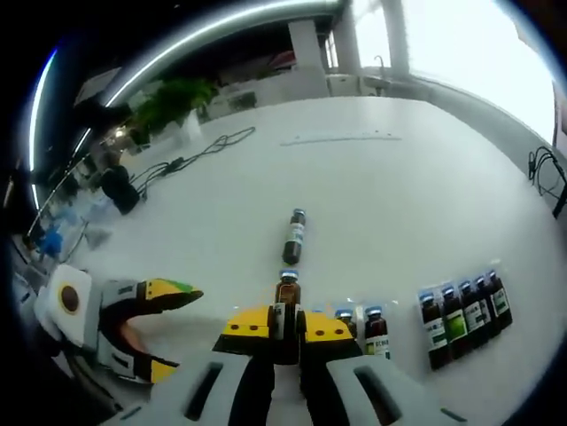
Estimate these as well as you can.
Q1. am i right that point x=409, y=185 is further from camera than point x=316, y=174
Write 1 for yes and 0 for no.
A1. 0

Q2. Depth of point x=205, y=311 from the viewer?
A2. The depth is 16.0 cm.

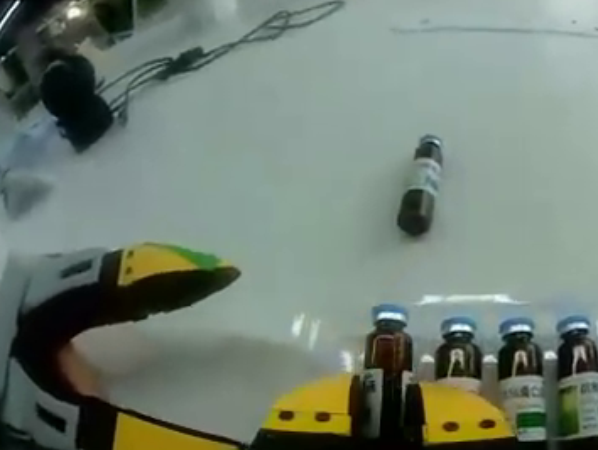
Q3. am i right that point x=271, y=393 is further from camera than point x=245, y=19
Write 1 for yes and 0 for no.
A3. 0

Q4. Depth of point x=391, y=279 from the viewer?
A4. The depth is 16.8 cm.

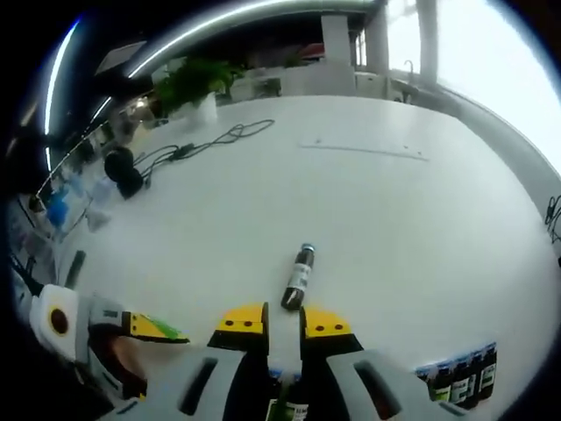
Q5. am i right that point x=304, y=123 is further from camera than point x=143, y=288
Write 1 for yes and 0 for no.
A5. 1

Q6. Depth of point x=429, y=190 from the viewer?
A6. The depth is 23.2 cm.

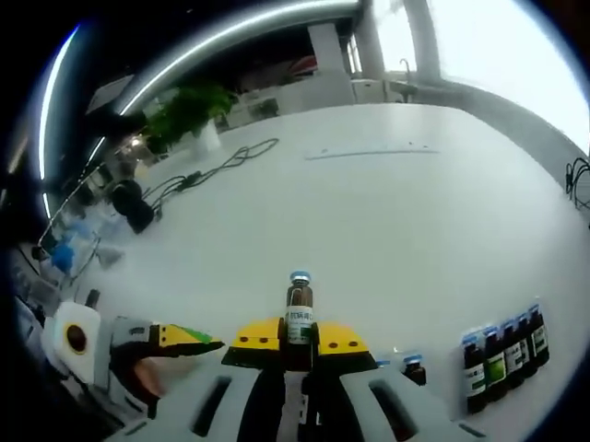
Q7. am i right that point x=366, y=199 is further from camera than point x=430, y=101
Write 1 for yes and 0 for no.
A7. 0

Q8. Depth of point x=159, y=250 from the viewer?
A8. The depth is 28.8 cm.

